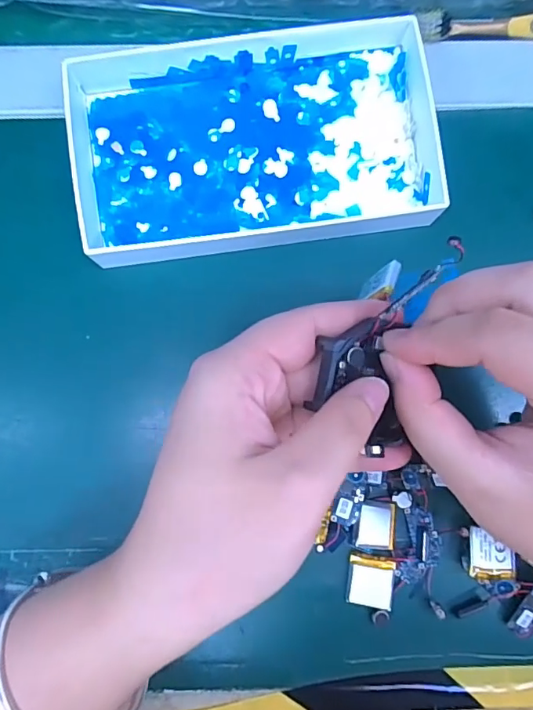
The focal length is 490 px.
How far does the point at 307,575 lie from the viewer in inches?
9.39

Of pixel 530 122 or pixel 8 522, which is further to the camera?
pixel 530 122

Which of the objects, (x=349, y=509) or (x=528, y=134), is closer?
(x=349, y=509)

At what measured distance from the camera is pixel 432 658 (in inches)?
9.25

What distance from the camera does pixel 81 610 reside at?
16.0cm

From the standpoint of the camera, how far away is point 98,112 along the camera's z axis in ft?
0.855

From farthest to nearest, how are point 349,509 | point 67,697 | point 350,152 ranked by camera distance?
1. point 350,152
2. point 349,509
3. point 67,697

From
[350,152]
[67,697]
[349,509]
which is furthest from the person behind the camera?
[350,152]

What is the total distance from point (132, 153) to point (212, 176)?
0.043 m

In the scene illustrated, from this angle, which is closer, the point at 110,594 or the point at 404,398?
the point at 110,594

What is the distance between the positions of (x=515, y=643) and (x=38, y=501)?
0.241 m

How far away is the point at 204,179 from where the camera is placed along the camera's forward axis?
0.846ft

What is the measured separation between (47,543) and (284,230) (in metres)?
0.197

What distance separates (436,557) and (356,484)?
5.5 cm

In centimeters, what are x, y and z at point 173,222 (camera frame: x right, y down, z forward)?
(-4.9, -6.9, 25.7)

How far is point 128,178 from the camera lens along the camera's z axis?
25.7 cm

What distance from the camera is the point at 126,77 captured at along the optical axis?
254 millimetres

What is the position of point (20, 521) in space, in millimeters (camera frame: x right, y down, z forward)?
(-121, 82, 241)

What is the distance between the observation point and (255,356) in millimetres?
167

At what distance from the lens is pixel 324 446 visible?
154mm

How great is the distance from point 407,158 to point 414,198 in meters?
0.021

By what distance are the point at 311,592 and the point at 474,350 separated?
0.148 meters

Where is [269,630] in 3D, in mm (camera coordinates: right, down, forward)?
(1, 132, 236)
